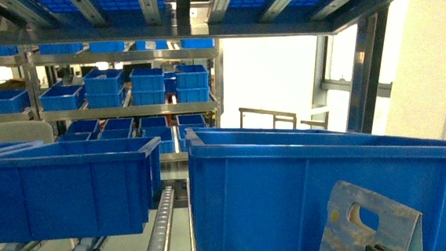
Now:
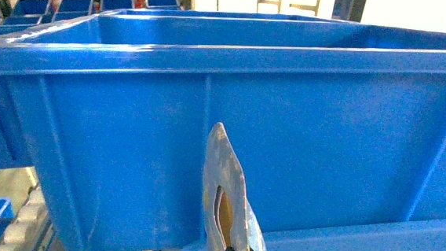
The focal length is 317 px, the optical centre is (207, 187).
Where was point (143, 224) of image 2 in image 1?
out of view
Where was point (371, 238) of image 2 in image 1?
out of view
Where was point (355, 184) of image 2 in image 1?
hidden
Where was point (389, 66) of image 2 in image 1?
[401, 154]
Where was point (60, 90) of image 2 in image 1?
[232, 167]
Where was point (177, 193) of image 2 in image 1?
[283, 229]
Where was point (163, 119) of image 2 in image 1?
[281, 183]
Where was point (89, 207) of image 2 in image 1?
[230, 237]
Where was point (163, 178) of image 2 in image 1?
[277, 218]
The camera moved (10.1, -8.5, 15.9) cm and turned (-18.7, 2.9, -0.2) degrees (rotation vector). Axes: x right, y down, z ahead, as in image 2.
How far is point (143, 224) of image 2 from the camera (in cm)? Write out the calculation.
Same point in image 1: out of view, so can't triangulate
Estimated depth ≈ 26.4 cm
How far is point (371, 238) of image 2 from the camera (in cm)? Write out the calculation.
Same point in image 1: out of view, so can't triangulate
Estimated depth ≈ 29.0 cm
